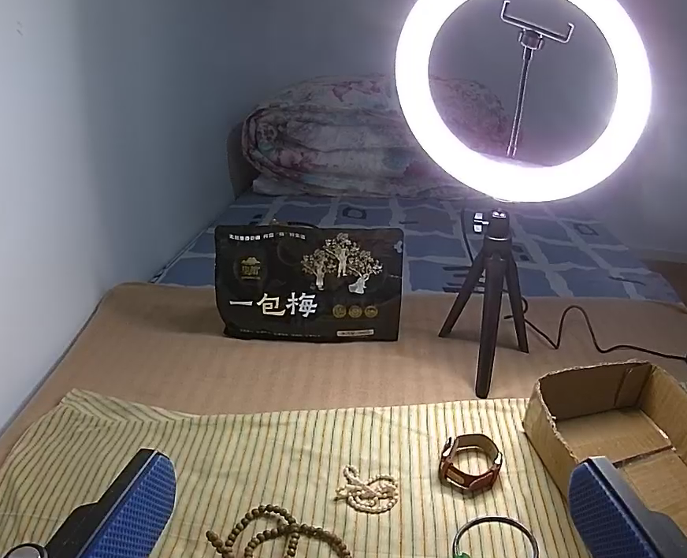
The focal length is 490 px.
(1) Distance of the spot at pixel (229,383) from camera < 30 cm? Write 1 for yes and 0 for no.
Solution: 0
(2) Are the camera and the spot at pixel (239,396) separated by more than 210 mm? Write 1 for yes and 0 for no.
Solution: 1
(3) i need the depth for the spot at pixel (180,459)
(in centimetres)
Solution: Close to 41.4 cm.
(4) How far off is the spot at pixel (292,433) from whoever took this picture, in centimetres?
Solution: Somewhere near 45.0 cm.
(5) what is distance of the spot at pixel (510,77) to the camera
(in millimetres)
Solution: It's about 1488 mm away.
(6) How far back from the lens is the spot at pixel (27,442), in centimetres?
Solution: The camera is 40.4 cm from the spot at pixel (27,442).
